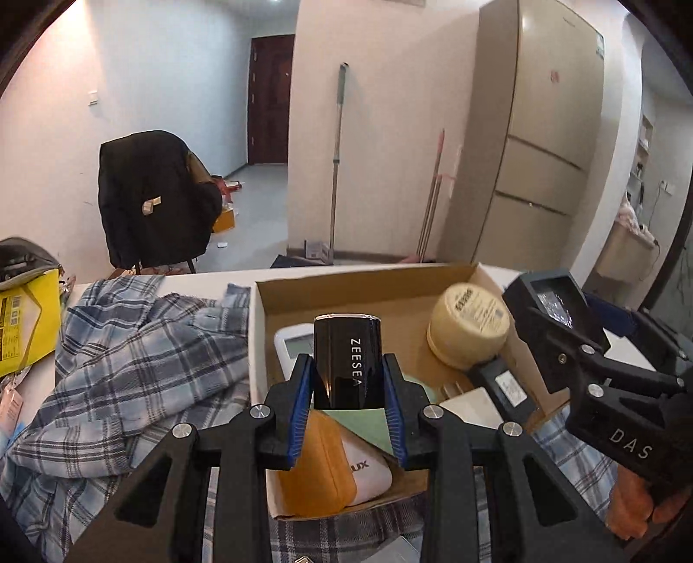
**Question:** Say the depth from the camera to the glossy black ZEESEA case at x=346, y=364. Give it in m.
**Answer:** 0.106 m

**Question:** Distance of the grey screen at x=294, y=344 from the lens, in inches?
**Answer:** 8.0 in

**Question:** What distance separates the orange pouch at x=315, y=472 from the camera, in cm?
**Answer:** 11.6 cm

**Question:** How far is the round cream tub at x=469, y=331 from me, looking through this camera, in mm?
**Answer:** 191 mm

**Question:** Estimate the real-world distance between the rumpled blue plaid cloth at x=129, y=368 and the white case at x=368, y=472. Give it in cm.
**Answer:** 20.3 cm

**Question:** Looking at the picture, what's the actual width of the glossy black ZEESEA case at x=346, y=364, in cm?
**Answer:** 2.8 cm

